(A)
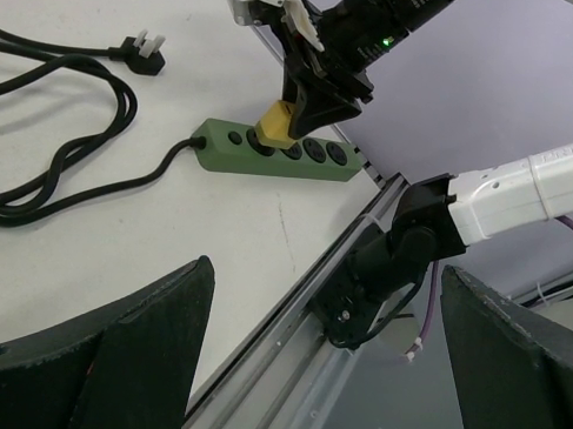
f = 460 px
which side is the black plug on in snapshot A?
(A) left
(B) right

(A) left

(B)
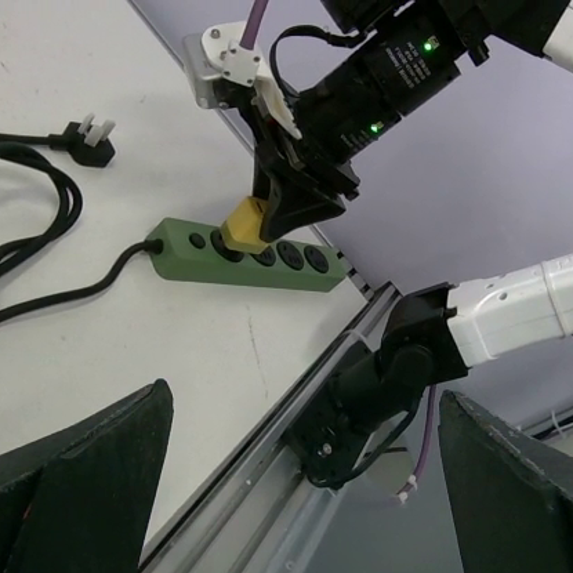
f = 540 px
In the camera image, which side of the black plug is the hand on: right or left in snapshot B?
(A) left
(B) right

(B) right

